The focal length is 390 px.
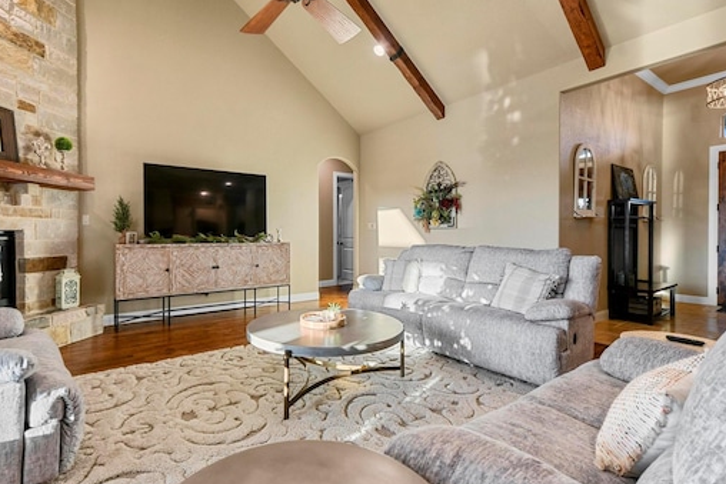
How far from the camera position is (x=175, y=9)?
4.61 meters

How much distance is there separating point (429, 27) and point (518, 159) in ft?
6.04

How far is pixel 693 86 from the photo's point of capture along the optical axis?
643 cm

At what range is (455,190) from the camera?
5.40 m

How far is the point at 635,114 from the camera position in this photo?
5927 mm

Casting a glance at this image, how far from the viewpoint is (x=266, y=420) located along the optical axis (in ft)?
6.98

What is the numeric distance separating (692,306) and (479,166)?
4.14 meters

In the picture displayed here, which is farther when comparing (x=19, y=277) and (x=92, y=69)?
(x=92, y=69)

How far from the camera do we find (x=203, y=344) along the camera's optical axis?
3486mm

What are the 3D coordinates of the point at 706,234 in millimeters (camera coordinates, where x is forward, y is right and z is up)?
(6425, 5197, 116)

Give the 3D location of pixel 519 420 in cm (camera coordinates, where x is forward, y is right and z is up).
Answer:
(136, 52, -60)

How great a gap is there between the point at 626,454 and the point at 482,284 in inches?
100

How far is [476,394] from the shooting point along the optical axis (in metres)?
2.61

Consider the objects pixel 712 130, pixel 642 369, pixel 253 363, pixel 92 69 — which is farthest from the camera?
pixel 712 130

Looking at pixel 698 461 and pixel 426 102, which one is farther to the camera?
pixel 426 102

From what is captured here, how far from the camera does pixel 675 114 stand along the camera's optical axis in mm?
6615

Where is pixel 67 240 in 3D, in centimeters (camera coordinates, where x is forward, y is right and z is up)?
(369, -305, 1)

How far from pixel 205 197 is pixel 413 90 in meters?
3.21

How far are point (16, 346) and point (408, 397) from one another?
2.26 metres

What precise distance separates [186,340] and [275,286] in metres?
1.69

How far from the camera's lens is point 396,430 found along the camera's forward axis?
2081 millimetres

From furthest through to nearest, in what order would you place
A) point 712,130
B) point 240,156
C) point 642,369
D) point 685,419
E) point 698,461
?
point 712,130
point 240,156
point 642,369
point 685,419
point 698,461

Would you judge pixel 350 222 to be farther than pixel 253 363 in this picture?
Yes
